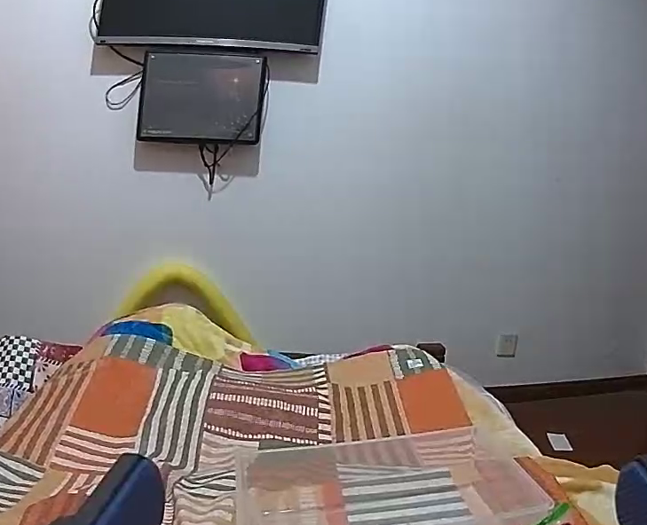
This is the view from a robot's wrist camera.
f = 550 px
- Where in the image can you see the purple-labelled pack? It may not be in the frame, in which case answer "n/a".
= n/a
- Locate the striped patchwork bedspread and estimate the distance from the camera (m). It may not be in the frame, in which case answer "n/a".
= (x=248, y=422), 0.78 m
